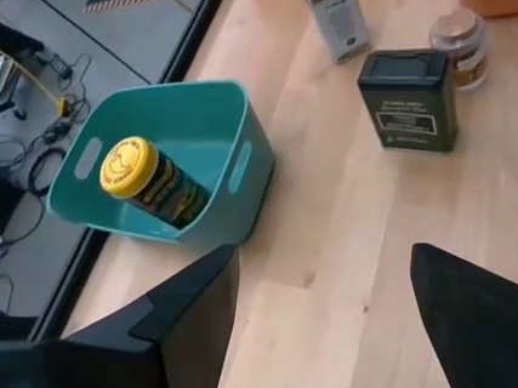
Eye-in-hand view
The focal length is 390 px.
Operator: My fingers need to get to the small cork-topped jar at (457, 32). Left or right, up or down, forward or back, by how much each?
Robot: 12 centimeters to the right, 7 centimeters up and 21 centimeters forward, relative to the hand.
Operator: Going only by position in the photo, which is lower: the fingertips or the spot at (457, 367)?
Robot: In the photo, the spot at (457, 367) appears lower than the fingertips.
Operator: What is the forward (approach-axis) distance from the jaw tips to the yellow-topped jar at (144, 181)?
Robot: That'd be 18 centimeters.
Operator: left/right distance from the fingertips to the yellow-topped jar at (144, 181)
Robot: Maybe 11 centimeters to the left.
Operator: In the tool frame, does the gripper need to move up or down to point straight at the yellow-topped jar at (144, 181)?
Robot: For pointing at the yellow-topped jar at (144, 181), the required vertical shift in the tool frame is down.
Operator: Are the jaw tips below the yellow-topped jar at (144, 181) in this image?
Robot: Yes.
